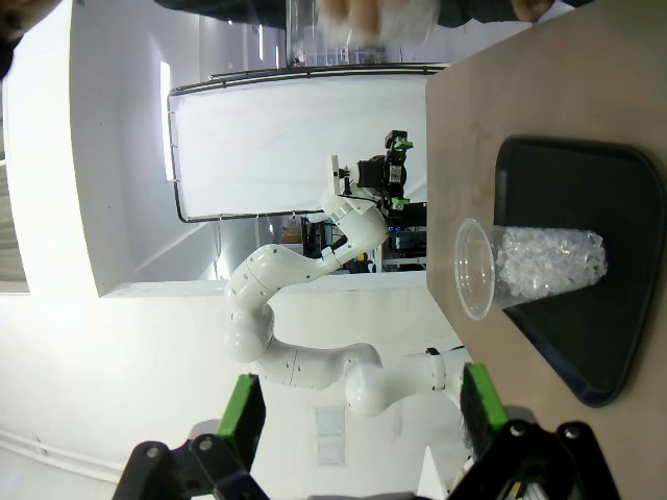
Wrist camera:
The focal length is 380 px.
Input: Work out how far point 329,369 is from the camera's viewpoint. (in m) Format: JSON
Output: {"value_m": 0.92}
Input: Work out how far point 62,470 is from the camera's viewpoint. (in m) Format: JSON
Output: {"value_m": 2.33}
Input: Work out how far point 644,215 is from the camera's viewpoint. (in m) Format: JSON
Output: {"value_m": 0.24}
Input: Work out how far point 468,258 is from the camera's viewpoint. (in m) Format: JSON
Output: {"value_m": 0.35}
